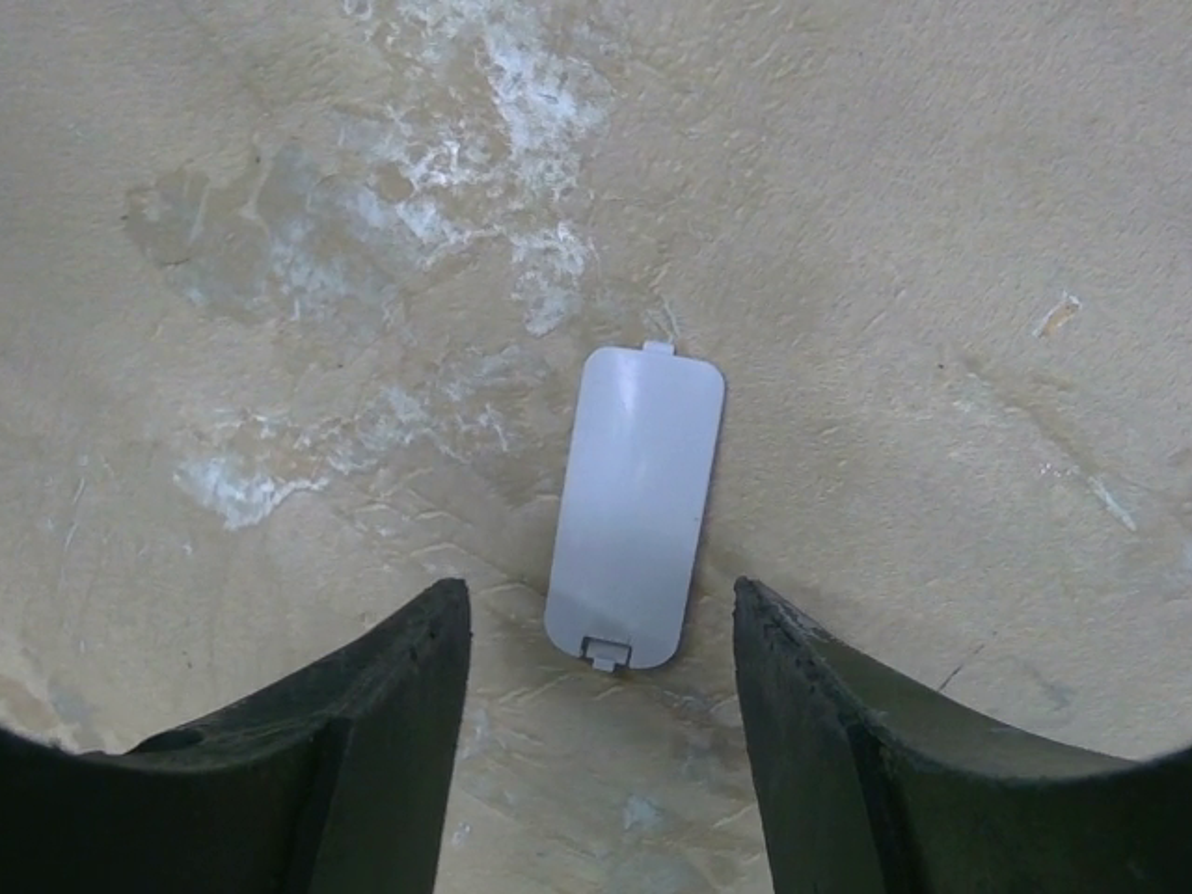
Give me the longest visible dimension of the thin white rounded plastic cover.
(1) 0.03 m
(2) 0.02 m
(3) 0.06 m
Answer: 3
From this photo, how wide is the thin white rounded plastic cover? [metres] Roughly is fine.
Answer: 0.03 m
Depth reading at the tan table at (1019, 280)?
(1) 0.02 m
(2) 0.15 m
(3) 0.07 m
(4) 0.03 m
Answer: 2
